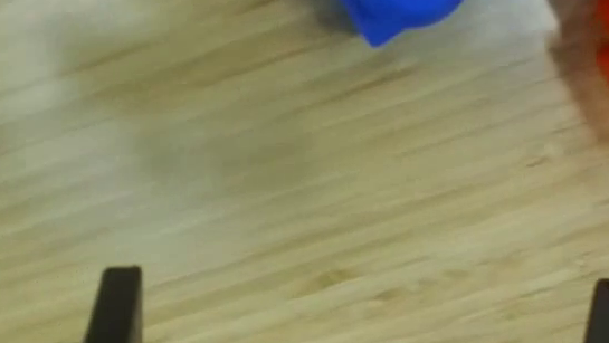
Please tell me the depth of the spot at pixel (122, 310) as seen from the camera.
Roughly 13.2 cm.
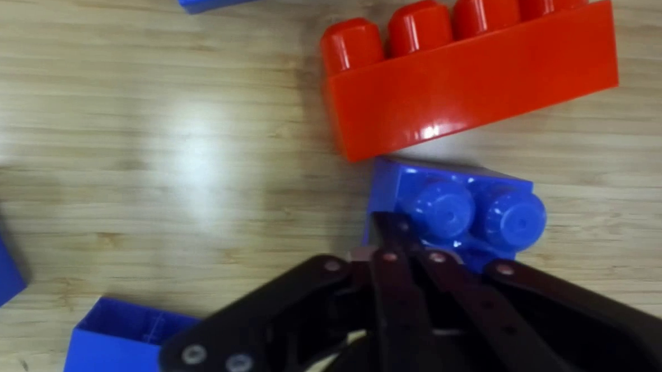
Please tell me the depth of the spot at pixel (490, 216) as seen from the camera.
Roughly 16.1 cm.
